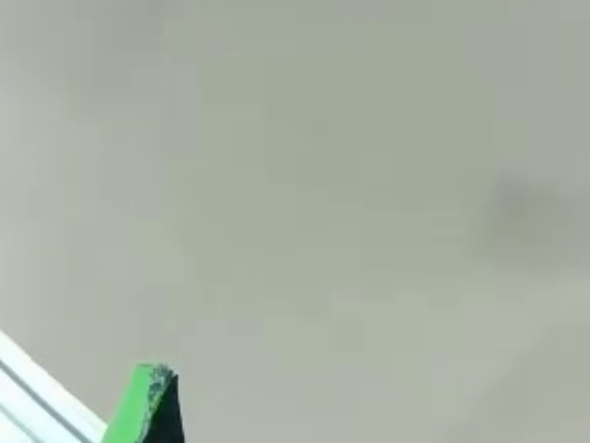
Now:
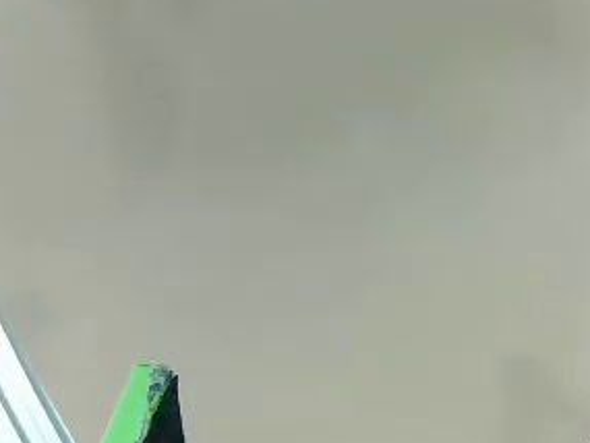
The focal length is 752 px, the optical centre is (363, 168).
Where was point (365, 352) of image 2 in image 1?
[532, 394]
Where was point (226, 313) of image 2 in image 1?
[392, 406]
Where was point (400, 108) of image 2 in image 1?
[489, 154]
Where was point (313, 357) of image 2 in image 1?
[486, 414]
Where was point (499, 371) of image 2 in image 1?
out of view
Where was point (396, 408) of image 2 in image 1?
[574, 430]
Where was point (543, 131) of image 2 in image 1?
out of view
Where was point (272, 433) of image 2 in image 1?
out of view
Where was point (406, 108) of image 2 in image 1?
[496, 152]
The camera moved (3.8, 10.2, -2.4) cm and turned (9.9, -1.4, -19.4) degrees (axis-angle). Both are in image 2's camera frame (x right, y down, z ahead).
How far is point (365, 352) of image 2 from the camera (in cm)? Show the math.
In image 1: (532, 394)
Lens distortion: too large to triangulate
Depth by eye ≈ 34.4 cm
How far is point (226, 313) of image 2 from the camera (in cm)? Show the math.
In image 1: (392, 406)
Lens distortion: too large to triangulate
Depth by eye ≈ 34.9 cm
